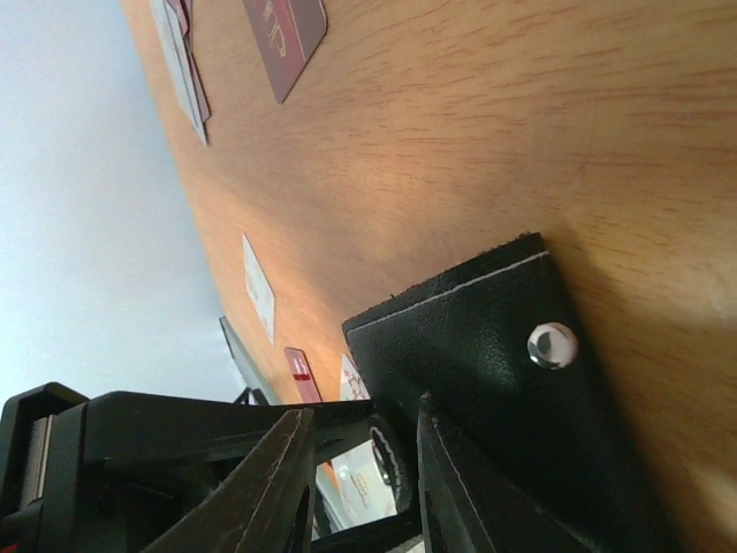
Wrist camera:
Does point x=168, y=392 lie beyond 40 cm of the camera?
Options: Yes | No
Yes
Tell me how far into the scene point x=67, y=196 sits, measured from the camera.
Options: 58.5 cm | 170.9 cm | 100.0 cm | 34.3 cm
58.5 cm
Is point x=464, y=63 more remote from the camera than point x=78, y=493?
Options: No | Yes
No
